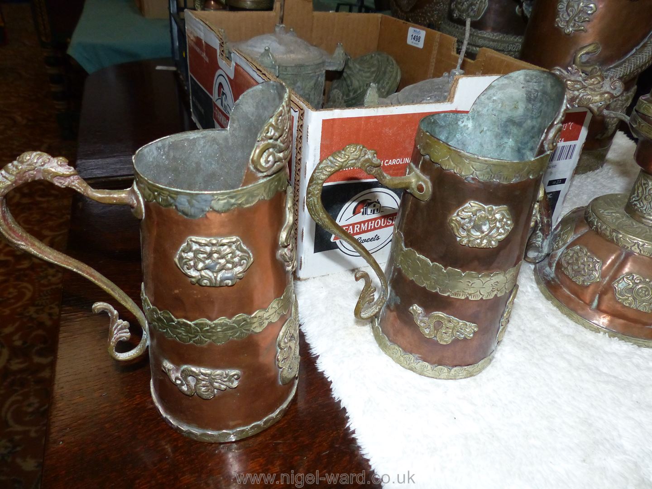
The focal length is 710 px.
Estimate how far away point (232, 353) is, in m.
0.59
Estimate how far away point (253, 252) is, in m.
0.56
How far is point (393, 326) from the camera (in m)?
0.72
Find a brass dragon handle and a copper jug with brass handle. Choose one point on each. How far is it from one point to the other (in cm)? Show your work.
Brass dragon handle: pixel (332, 226), depth ~ 64.0 cm
Copper jug with brass handle: pixel (457, 226), depth ~ 62.9 cm
Difference across the image ~ 11.0 cm
Depth difference = 64.0 - 62.9 = 1.1 cm
Distance = sqrt(difference across the image**2 + depth difference**2) = sqrt(11.0**2 + 1.1**2) = 11.1 cm
